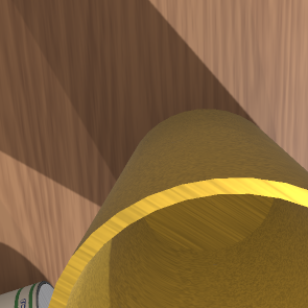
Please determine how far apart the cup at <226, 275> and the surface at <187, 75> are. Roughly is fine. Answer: approx. 6 cm
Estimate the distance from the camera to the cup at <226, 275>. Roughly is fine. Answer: approx. 18 cm
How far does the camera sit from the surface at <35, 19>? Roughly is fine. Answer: approx. 17 cm
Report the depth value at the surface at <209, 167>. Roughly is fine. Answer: approx. 11 cm
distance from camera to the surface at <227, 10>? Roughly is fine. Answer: approx. 16 cm
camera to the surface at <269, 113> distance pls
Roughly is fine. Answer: approx. 17 cm
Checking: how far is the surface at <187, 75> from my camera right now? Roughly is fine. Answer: approx. 17 cm
